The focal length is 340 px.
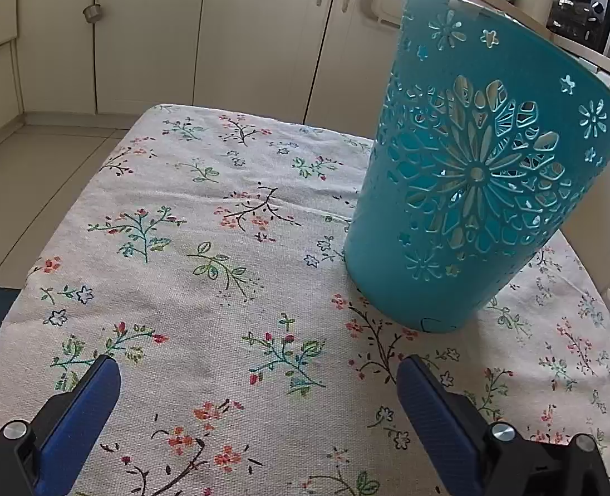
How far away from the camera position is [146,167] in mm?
223

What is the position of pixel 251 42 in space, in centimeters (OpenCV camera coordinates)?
(-13.7, -61.3, 88.2)

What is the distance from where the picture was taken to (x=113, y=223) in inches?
7.08

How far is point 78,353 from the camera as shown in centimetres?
12.1

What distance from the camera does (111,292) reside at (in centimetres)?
14.8

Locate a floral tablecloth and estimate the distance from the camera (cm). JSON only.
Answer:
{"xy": [202, 256], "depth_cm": 18.1}

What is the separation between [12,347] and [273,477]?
129mm

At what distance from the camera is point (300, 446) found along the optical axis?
0.404ft

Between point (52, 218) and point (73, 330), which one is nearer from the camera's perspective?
point (73, 330)

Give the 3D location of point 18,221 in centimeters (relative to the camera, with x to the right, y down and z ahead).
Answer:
(-74.1, -8.0, 66.4)

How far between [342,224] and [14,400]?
21.8 cm

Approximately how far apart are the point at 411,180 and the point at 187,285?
0.388 ft

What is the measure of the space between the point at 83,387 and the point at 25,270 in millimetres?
749

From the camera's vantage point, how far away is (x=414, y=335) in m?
0.183

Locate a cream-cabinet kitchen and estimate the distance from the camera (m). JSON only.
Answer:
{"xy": [147, 11], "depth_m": 0.776}

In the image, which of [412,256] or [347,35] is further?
[347,35]

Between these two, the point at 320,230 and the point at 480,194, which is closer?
the point at 480,194

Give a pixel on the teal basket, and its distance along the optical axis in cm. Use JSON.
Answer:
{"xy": [475, 167], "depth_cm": 11.7}

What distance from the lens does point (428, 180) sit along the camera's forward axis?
5.36 inches

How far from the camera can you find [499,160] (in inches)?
4.33
